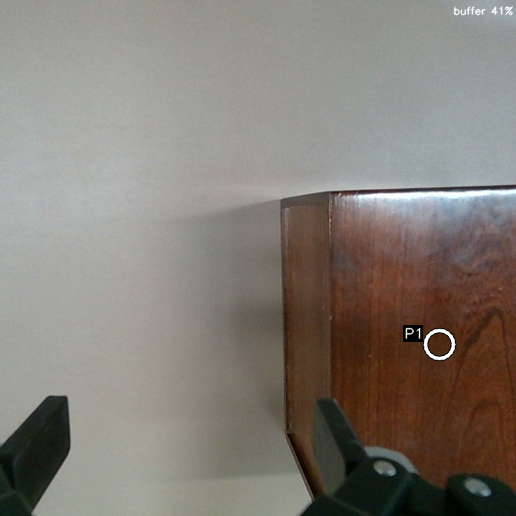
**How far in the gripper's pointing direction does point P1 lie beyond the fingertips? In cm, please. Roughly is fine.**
22 cm.

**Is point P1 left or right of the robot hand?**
Right, as far as I can tell.

